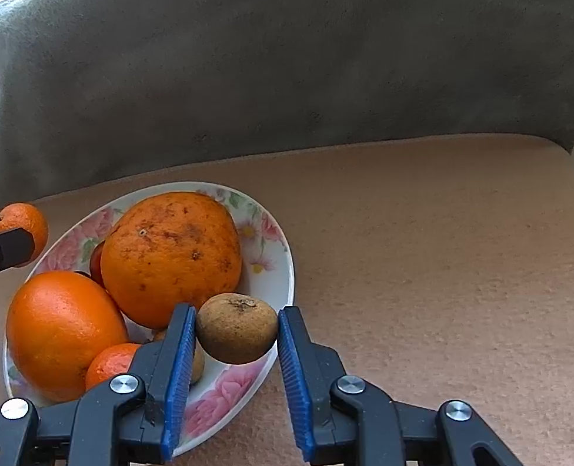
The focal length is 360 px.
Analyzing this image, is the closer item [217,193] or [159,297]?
[159,297]

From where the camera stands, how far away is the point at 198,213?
0.167m

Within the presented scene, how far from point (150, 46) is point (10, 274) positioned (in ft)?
0.743

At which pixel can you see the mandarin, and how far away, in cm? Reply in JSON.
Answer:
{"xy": [24, 221], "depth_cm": 15.9}

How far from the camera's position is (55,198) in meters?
0.284

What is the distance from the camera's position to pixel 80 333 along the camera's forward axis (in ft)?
0.430

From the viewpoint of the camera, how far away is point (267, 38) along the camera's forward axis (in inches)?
7.57

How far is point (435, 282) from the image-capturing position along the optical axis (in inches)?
7.03

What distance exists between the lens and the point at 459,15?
170 millimetres

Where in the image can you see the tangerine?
(113, 365)

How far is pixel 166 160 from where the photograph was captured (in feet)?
0.870

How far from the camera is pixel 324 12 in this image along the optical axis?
7.05 inches

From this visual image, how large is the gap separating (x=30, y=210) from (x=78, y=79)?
0.099m

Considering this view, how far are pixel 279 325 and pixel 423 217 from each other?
0.131 meters

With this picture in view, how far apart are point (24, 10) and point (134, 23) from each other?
0.294 feet

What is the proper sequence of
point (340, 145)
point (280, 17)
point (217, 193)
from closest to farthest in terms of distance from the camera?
1. point (280, 17)
2. point (217, 193)
3. point (340, 145)

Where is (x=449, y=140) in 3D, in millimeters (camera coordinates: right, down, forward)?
(120, -65, 238)

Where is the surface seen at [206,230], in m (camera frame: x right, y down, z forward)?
(-0.037, -0.001, 0.164)

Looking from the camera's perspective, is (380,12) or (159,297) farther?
(380,12)

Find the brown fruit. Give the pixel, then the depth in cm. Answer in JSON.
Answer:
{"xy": [237, 328], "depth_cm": 10.8}

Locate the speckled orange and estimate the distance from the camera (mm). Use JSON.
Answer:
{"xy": [172, 256], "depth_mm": 153}

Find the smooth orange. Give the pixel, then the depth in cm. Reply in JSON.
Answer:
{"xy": [63, 324], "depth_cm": 12.9}
